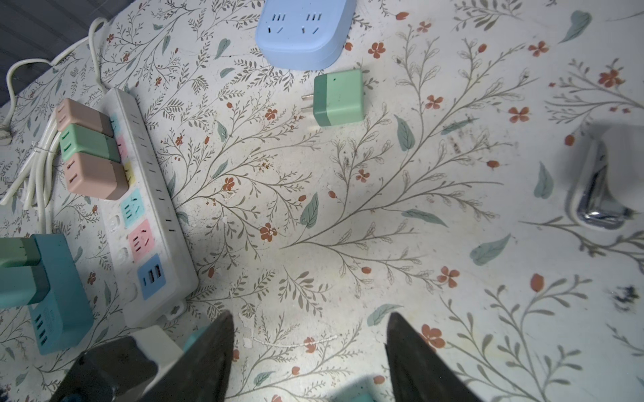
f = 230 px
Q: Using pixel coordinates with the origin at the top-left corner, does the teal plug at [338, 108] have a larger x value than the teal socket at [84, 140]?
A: yes
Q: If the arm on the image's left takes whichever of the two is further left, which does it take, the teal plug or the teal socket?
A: the teal socket
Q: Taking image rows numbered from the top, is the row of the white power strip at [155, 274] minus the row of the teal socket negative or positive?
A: positive
